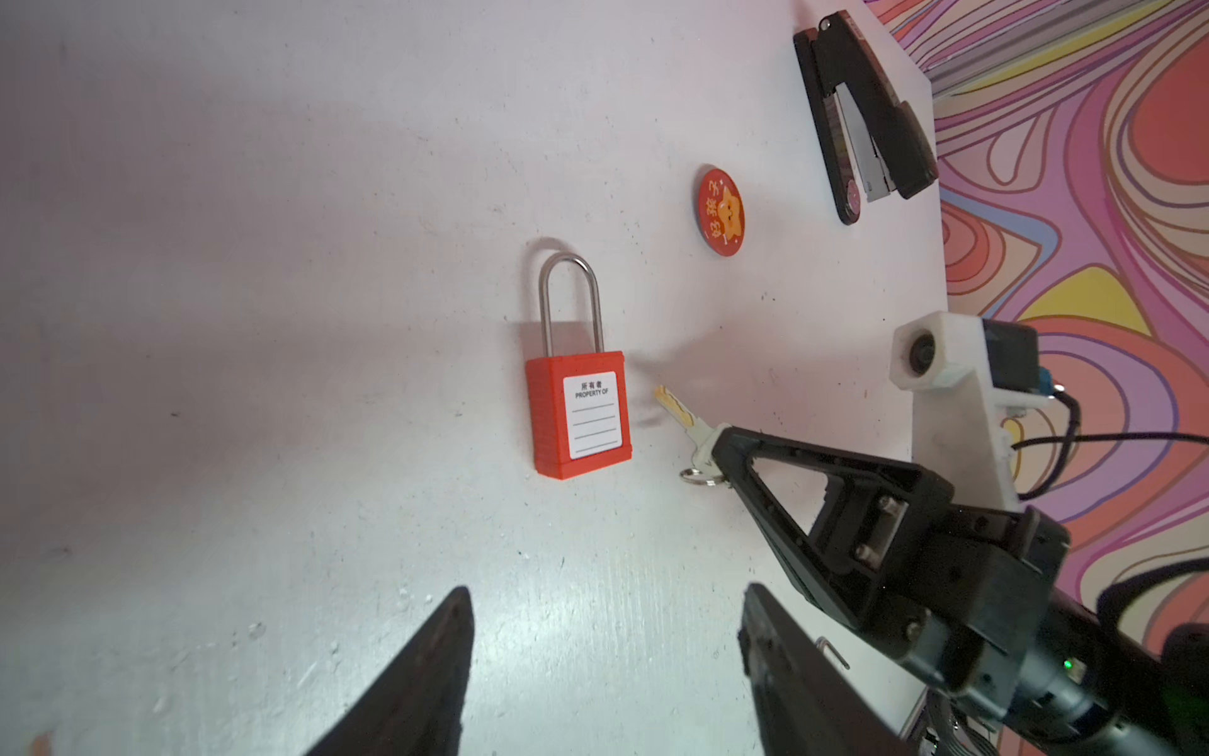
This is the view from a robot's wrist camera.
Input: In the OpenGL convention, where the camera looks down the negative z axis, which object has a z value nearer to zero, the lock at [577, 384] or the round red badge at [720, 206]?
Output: The lock
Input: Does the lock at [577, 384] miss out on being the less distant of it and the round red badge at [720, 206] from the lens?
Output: No
